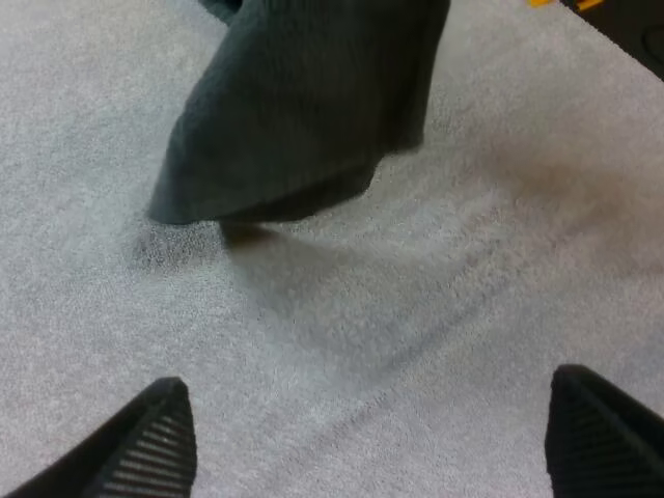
the depth at the spot at (451, 364)? Tell me briefly. Approximately 44.7 cm.
Please determine how far apart the spot at (451, 364) and the spot at (264, 332) are. Tell me briefly. roughly 13.4 cm
What is the distance between the camera and the spot at (353, 407)? Tell me briefly. Estimated at 42.1 cm.
Guess how far the spot at (133, 252) is from the lens. Tell me briefly. Estimated at 45.5 cm.
I want to know how far the spot at (213, 447) is from the camera. Tell me briefly. Maybe 39.5 cm.
How far does the camera sit from the spot at (59, 121)? Tell me briefly. 50.3 cm, roughly.
What's the camera depth reading for the spot at (264, 332)? Tell me briefly. It's 43.8 cm away.
In this picture, how far from the camera is the spot at (523, 72)? Tell me briefly. I'd estimate 61.6 cm.
